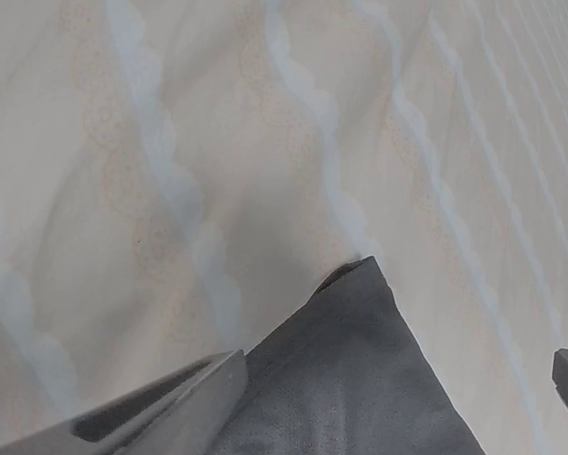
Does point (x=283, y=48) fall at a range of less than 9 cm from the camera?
Nope.
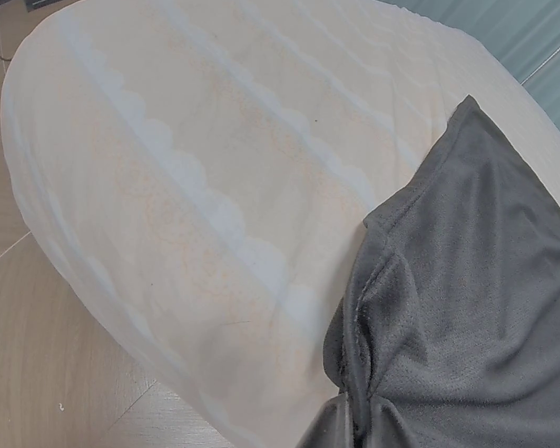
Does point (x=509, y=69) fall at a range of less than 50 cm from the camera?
Nope.
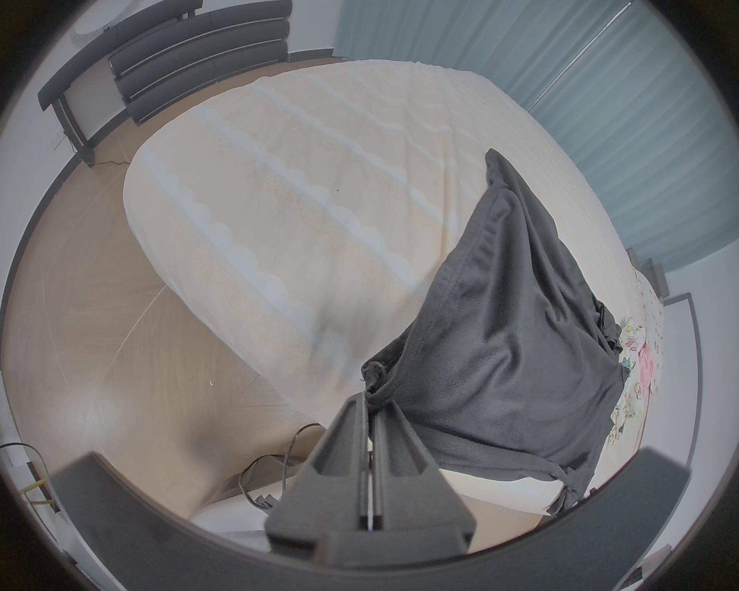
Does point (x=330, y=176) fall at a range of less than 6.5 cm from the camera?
Nope.
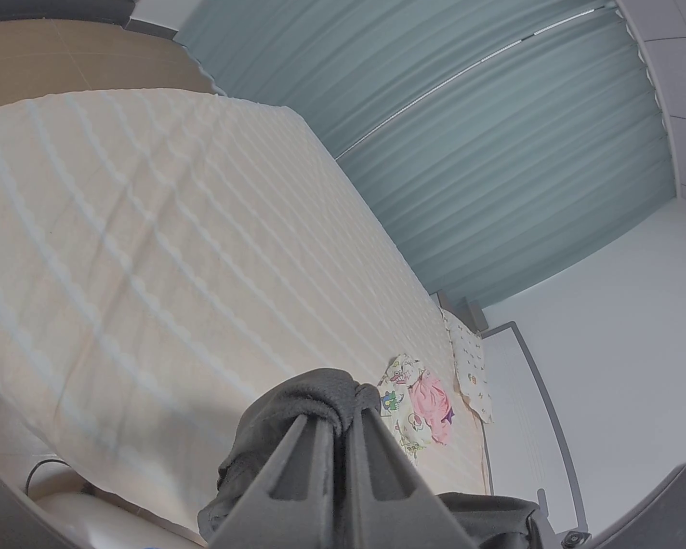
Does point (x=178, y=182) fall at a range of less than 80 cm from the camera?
Yep.
